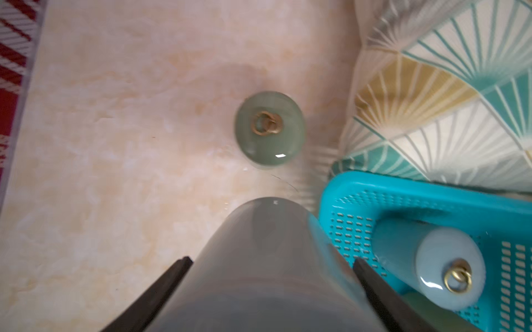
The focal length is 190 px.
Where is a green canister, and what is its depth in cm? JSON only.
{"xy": [270, 128], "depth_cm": 19.3}
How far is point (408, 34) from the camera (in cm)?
17.2
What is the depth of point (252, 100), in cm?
20.1
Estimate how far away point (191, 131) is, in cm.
28.0
